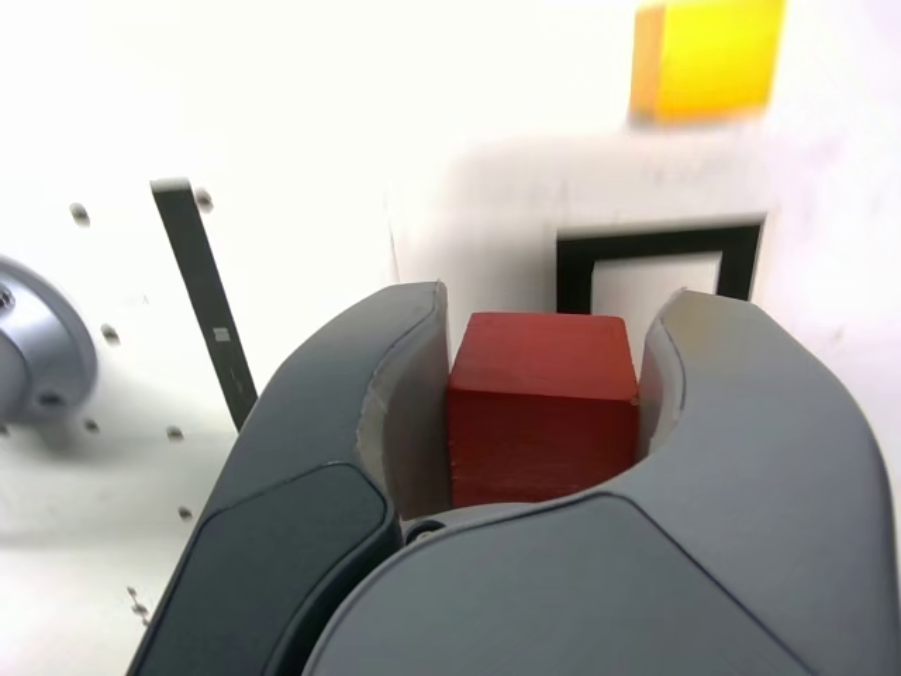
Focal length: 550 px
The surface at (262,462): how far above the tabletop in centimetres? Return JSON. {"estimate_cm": 20.0}
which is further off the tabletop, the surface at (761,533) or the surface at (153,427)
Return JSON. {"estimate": "surface at (761,533)"}
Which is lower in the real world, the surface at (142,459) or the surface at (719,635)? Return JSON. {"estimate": "surface at (142,459)"}
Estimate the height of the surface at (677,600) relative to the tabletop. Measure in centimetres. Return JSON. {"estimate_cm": 22.4}
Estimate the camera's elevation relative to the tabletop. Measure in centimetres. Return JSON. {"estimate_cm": 25.9}
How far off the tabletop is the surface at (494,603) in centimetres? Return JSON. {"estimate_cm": 22.4}
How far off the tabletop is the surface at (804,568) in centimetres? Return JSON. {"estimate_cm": 22.1}
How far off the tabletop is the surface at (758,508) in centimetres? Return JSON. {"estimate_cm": 21.4}
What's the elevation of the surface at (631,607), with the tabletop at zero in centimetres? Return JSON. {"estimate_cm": 22.4}
